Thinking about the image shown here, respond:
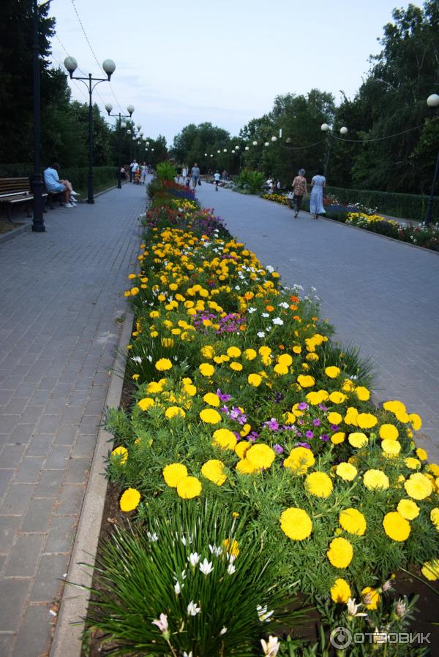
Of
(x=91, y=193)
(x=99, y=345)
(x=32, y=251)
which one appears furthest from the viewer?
(x=91, y=193)

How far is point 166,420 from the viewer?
105 inches

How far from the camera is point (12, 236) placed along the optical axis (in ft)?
34.8

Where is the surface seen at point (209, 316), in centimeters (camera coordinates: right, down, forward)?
(-9, -11, 438)

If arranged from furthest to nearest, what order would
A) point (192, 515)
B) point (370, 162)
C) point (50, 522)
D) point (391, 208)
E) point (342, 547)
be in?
point (370, 162) → point (391, 208) → point (50, 522) → point (192, 515) → point (342, 547)

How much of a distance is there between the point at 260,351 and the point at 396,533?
69.2 inches

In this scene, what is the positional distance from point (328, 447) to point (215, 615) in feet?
4.47

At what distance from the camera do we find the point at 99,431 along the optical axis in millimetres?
3264

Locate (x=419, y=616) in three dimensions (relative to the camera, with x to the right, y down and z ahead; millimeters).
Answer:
(794, 1143, 1900)

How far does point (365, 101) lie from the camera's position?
1502 inches

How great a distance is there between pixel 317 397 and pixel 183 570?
1.41m

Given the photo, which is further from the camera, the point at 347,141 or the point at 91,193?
the point at 347,141

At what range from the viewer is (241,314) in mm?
4715

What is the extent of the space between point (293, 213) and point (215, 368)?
20.5 metres

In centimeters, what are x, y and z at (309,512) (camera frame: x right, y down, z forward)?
(38, 78, 202)

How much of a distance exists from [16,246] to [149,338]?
7.05 metres

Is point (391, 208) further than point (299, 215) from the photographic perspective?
Yes

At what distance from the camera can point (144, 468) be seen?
7.77 feet

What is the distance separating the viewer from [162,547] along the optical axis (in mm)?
1880

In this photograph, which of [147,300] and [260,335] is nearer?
[260,335]

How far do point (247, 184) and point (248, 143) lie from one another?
36.1 m

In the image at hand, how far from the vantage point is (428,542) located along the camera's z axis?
6.48 ft

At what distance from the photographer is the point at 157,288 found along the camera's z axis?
5074mm
